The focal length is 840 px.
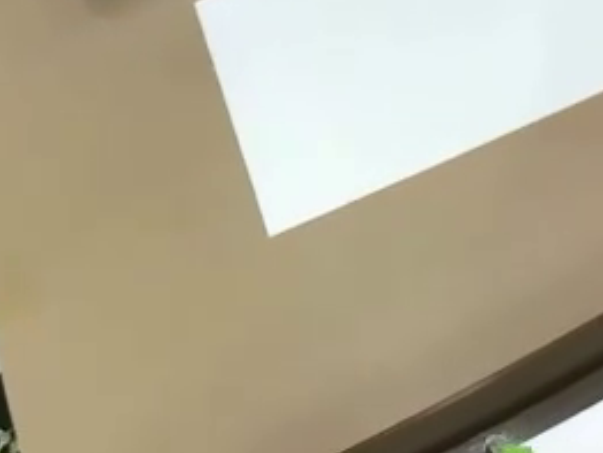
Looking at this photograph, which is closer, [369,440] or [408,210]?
[369,440]

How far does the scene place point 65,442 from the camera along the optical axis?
1.626 ft

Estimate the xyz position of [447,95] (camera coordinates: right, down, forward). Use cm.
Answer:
(9.0, -8.0, 50.4)

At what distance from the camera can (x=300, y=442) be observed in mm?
448

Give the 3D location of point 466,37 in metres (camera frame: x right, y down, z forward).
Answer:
(0.105, -0.120, 0.516)

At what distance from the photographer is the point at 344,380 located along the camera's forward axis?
0.455 metres

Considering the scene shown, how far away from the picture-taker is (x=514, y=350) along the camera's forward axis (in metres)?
0.431

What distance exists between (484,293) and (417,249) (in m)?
0.047

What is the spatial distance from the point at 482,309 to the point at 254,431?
0.471ft

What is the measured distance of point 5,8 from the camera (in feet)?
2.233

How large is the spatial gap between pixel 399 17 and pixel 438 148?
10.4 cm

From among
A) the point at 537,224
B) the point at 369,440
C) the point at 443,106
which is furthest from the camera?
the point at 443,106

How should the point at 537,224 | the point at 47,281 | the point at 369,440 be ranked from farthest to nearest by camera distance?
1. the point at 47,281
2. the point at 537,224
3. the point at 369,440

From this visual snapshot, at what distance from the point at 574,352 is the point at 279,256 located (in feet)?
0.604

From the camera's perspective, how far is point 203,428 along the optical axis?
47.0 centimetres

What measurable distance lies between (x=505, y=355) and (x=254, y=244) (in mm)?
167

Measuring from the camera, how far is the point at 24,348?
53.5 centimetres

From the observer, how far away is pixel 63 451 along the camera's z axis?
0.494m

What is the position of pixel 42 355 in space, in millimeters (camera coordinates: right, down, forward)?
(-170, 85, 527)

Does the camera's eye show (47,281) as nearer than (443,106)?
No

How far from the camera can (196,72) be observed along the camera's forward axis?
22.71 inches

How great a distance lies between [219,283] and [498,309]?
6.63 inches

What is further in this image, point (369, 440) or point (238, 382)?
point (238, 382)
